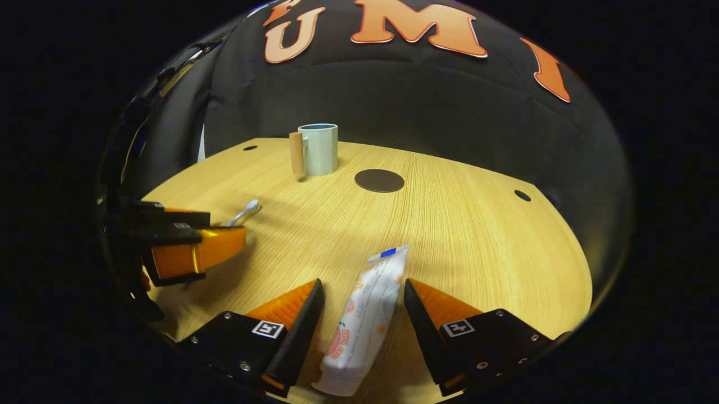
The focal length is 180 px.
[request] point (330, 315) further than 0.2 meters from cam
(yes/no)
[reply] No
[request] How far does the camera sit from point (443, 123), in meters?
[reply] 0.399 meters
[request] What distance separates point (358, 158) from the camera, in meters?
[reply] 0.427 meters
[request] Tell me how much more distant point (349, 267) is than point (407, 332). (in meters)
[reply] 0.059 meters
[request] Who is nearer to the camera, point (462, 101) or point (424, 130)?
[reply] Point (462, 101)
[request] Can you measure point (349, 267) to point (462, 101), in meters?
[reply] 0.489 meters
